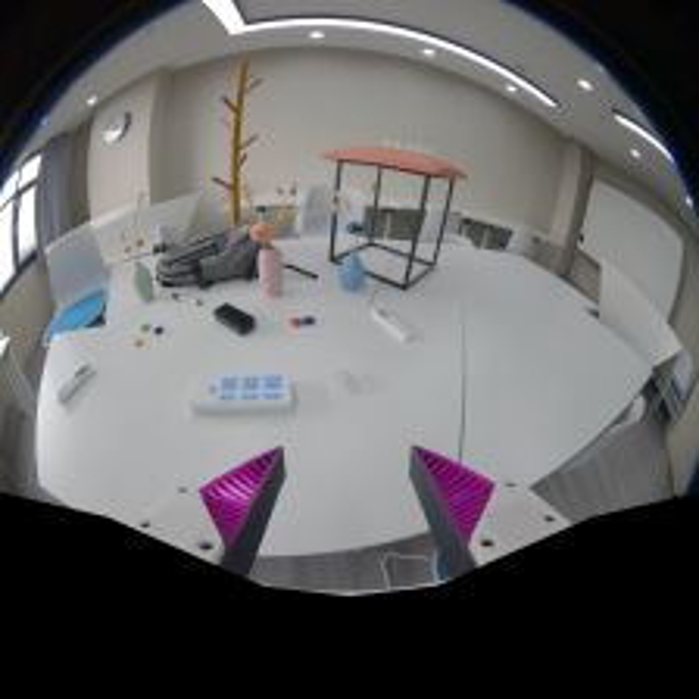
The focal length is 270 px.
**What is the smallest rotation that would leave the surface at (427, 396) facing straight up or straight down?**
0 deg

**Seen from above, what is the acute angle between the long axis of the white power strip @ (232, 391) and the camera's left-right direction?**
10 deg

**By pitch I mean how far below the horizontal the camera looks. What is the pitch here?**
40 deg

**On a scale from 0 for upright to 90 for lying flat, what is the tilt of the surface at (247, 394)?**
88 deg

